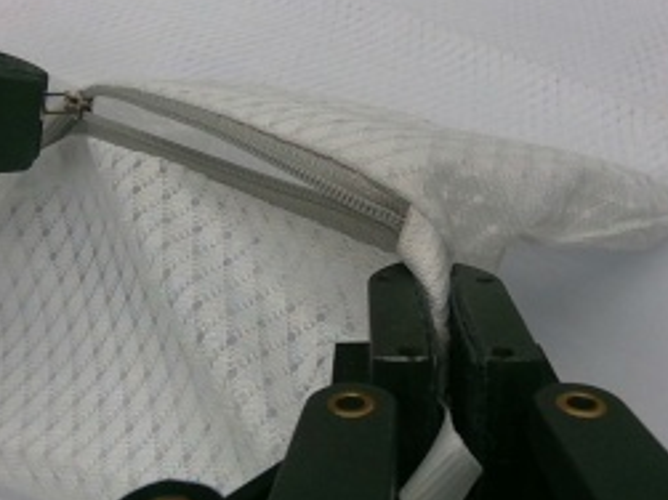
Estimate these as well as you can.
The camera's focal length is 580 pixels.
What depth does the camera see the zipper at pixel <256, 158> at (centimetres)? roughly 13.9 cm
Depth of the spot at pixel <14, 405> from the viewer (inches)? roughly 6.6 in
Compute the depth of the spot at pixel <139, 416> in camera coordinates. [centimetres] roughly 16.0 cm
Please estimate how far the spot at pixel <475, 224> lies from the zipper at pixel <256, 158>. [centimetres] roughly 5.4 cm
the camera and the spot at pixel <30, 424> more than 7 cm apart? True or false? true
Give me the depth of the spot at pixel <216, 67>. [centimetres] roughly 27.0 cm
